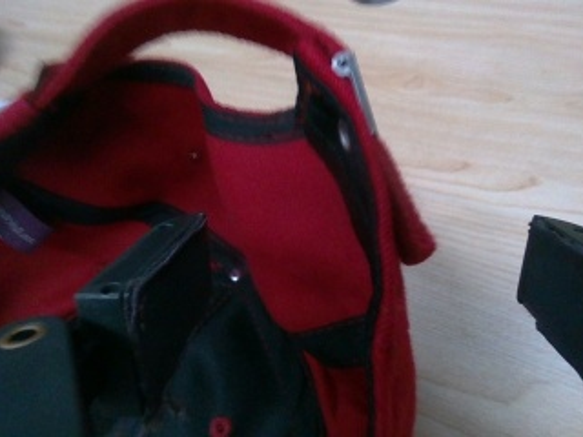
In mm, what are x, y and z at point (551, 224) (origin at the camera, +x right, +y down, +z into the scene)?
(58, 1, 83)

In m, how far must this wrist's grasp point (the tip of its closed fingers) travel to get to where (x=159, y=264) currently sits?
0.056

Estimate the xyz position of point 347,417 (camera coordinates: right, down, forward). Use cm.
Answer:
(2.0, 7.0, 13.7)

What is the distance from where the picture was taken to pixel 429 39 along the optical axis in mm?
266

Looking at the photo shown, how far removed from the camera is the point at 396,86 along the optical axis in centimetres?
24.6

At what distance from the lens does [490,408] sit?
0.458ft

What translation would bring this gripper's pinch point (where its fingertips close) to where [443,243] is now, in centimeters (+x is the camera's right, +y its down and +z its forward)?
(5.3, 0.5, 6.8)

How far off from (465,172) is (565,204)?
4.9cm

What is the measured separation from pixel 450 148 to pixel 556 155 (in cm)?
5.3

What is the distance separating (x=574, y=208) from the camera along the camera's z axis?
0.573ft

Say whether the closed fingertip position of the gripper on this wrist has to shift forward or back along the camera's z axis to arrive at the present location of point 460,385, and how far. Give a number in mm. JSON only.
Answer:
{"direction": "forward", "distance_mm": 35}

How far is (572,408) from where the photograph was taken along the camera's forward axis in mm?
133

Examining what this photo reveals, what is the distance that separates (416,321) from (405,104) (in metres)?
0.135

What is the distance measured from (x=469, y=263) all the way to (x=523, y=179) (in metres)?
0.057

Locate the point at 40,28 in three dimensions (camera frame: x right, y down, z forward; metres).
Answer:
(-0.232, -0.177, 0.386)

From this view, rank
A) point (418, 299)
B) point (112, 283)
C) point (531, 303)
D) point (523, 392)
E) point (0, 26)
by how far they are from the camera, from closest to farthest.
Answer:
point (112, 283), point (531, 303), point (523, 392), point (418, 299), point (0, 26)

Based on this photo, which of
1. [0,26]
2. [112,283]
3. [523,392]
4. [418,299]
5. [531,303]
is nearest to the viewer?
[112,283]

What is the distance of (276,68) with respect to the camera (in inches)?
11.06

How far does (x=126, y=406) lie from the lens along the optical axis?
0.070m

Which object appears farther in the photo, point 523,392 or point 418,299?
point 418,299

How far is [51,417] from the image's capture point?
48mm

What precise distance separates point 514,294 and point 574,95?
0.440 ft

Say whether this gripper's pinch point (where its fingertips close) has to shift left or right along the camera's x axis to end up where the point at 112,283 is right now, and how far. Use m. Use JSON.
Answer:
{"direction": "left", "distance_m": 0.048}

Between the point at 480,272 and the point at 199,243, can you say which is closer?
the point at 199,243

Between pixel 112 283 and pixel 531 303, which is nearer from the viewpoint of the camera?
pixel 112 283

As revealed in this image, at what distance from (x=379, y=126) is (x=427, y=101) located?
0.115 ft

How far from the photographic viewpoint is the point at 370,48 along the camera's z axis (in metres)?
0.272
